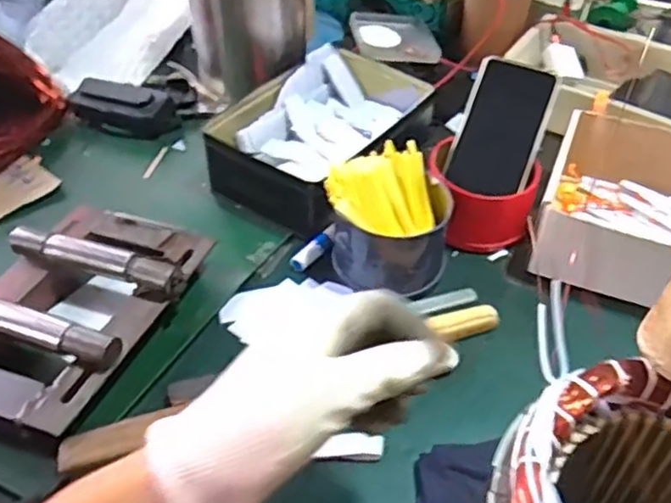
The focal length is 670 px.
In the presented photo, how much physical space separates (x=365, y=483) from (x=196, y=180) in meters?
0.38

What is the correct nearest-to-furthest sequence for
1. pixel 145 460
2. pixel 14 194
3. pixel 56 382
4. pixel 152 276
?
pixel 145 460 → pixel 56 382 → pixel 152 276 → pixel 14 194

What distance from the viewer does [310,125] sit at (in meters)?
0.72

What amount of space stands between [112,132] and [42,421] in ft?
1.24

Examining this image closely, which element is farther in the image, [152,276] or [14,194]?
[14,194]

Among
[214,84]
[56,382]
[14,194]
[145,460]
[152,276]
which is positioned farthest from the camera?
[214,84]

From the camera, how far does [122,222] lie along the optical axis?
1.962 feet

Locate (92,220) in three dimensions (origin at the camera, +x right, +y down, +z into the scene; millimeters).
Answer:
(-208, -27, 615)

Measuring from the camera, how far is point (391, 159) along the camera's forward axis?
22.74 inches

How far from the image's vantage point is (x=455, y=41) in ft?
2.92

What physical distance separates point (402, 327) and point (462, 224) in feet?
0.85

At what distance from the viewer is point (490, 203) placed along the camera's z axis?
587 millimetres

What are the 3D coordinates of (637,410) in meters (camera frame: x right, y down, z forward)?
(0.154, 0.081, 0.322)

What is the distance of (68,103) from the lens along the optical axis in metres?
0.77

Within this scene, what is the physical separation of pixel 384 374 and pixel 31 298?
1.176 feet

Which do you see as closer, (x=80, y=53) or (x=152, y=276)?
(x=152, y=276)

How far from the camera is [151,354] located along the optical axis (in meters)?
0.54

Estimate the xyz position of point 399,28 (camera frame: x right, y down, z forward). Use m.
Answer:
(0.083, -0.282, 0.848)

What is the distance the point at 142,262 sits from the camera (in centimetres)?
54.7

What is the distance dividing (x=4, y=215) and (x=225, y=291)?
0.23 m

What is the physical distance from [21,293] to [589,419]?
17.39 inches

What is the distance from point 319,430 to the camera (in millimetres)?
301

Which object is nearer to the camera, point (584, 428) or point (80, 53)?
point (584, 428)
